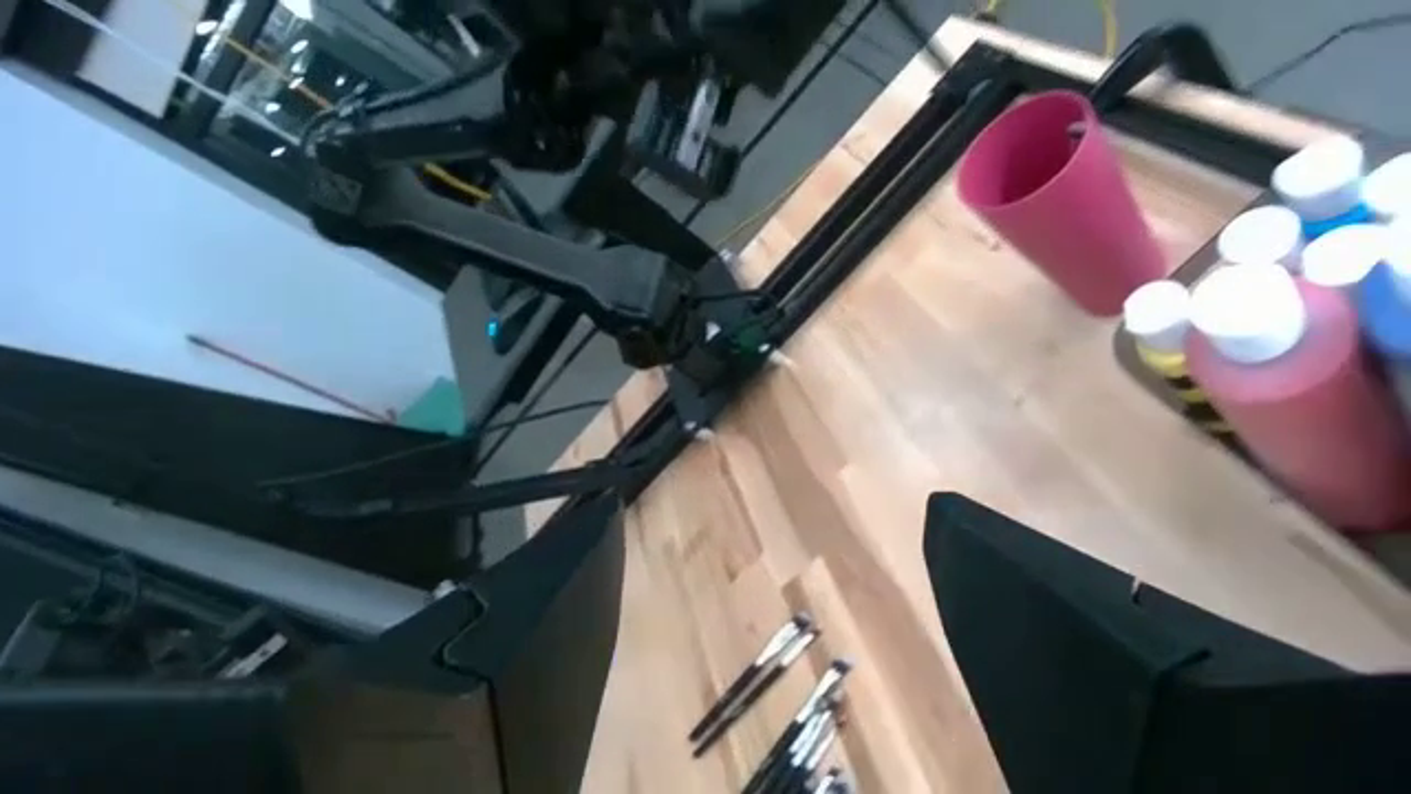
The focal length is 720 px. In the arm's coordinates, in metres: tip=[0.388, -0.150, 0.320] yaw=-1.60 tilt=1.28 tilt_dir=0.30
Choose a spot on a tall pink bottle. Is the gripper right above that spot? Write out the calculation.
Tall pink bottle: at (1275, 360)
Where the gripper would land: below the picture
Gap right in the picture ≈ 0.070 m
Gap up in the picture ≈ 0.112 m
Picture right, in the arm's axes = (cos(yaw), sin(yaw)) = (cos(-1.60), sin(-1.60)) = (-0.029, -1.000)
Picture up, in the arm's axes = (-sin(yaw), cos(yaw)) = (1.000, -0.029)
Move = gap right × picture right + gap up × picture up = 0.070 × (-0.029, -1.000) + 0.112 × (1.000, -0.029) = (0.110, -0.073) m
Goal = tip + move = (0.388, -0.150) + (0.110, -0.073) = (0.498, -0.223) m
Length of the move = √(0.110² + (-0.073)²) = 0.132 m
Lined up (within 0.02 m)? 0.132 ≥ 0.02, so no
